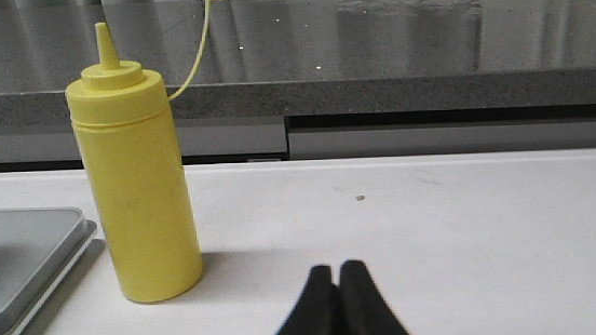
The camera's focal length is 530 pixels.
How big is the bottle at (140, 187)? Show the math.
Actual size ≈ 19.0 cm
Edges: (97, 24), (169, 297)
Apparent size = √((169 - 97)² + (297 - 24)²) = 282 px
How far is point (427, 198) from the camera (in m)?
0.513
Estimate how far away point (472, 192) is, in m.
0.515
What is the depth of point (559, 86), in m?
0.552
